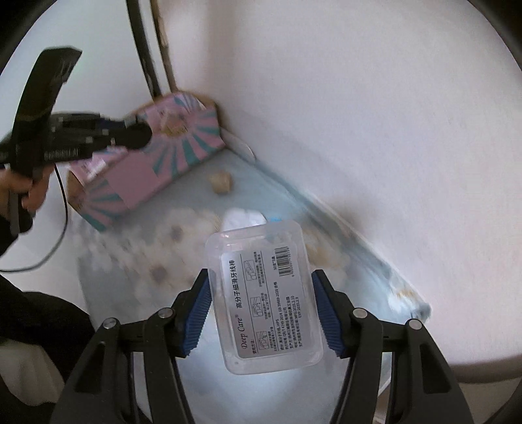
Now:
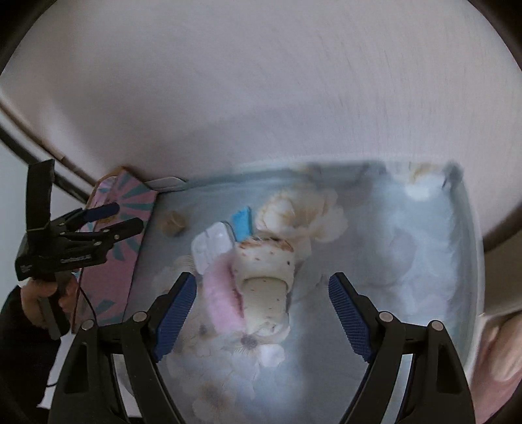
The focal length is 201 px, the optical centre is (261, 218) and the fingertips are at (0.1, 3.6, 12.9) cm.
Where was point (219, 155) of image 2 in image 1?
[298, 169]
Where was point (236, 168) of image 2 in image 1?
[303, 190]
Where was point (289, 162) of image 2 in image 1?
[340, 221]
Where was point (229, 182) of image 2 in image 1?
[287, 190]
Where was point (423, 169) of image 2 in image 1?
[408, 293]
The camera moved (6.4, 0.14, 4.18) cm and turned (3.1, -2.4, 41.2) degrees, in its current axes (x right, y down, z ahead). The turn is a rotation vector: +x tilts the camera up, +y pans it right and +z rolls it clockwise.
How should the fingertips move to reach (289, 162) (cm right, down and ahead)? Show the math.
Same point in image 1: (340, 221)
Lens distortion: small
Without the rotation = (340, 221) rotated by (-3.1, 2.4, -41.2) degrees = (335, 175)
Disparity in x = 335 - 289 = 46 px
Pixels from centre = 335 - 261 = 74 px
Depth = (focal length * move right - pixels from centre * move ahead) / disparity = (201 * 6.4 - 74 * 4.18) / 46 = (1286.4 - 309.32) / 46 = 977.08 / 46 = 21.2 cm
Right of the camera ~ 3.0 cm
Down from the camera ~ -6.2 cm
Offset = (right, down, depth) - fingertips = (3.0, -6.2, 21.2) - (0.1, 3.6, 12.9) = (2.9, -9.8, 8.3) cm
Would the fingertips close on that exact spot? no
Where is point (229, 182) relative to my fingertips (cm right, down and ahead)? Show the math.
Same point in image 1: (287, 190)
Lens distortion: small
Without the rotation = (287, 190) rotated by (-3.1, 2.4, -41.2) degrees = (274, 187)
Disparity in x = 274 - 229 = 45 px
Pixels from centre = 274 - 261 = 13 px
Depth = (focal length * move right - pixels from centre * move ahead) / disparity = (201 * 6.4 - 13 * 4.18) / 45 = (1286.4 - 54.34) / 45 = 1232.06 / 45 = 27.4 cm
Right of the camera ~ -4.6 cm
Down from the camera ~ -5.1 cm
Offset = (right, down, depth) - fingertips = (-4.6, -5.1, 27.4) - (0.1, 3.6, 12.9) = (-4.7, -8.7, 14.5) cm
Would the fingertips close on that exact spot? no
